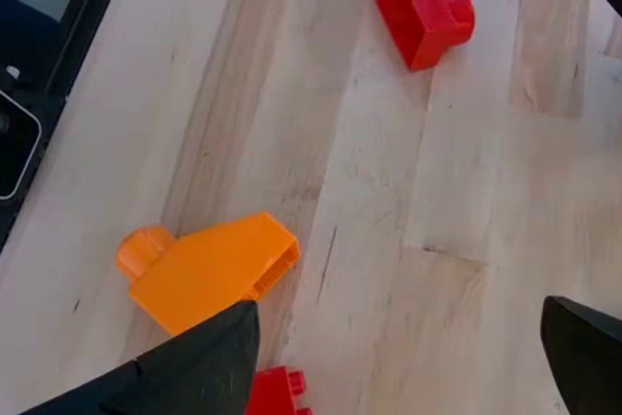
Toward the small red block located at (274, 414), does the orange block located at (211, 271) need to move up or down in the image? Answer in JSON. -> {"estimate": "down"}
For avoiding the small red block located at (274, 414), which lateral direction is correct for the gripper? Answer in JSON. -> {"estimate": "right"}
Should the gripper move to the right or to the left in order to pull away from the orange block located at (211, 271)? Answer in JSON. -> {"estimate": "right"}
